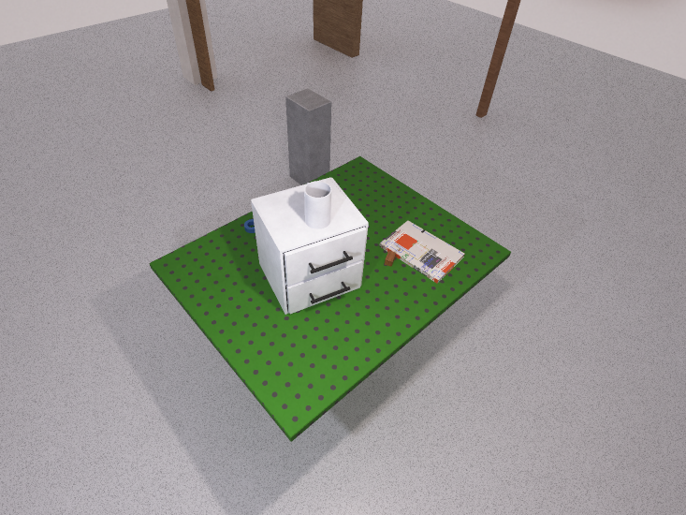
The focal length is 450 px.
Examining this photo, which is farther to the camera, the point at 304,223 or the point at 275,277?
the point at 275,277

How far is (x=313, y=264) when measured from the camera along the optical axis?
124.9cm

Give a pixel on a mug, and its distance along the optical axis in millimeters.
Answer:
[317,206], 1172 millimeters

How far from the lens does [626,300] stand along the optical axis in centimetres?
232.4

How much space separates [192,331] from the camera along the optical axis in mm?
2076

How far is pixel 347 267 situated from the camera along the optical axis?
4.382 ft

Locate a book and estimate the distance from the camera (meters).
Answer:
(422,251), 1.558 meters

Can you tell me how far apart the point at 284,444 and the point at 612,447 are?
1.298 metres

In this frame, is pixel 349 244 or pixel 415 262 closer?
pixel 349 244

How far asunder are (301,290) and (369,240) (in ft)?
1.323

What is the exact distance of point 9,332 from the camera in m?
2.028

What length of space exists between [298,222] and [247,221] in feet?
1.434

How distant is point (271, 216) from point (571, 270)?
1.881 metres

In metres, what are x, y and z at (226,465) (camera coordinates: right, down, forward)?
(-0.437, 0.784, 1.684)

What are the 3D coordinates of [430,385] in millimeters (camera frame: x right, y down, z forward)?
(376, 552, 1948)

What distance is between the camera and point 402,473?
5.568 ft

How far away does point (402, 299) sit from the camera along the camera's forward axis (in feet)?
4.696

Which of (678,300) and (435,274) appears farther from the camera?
(678,300)

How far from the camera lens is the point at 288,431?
112.7cm
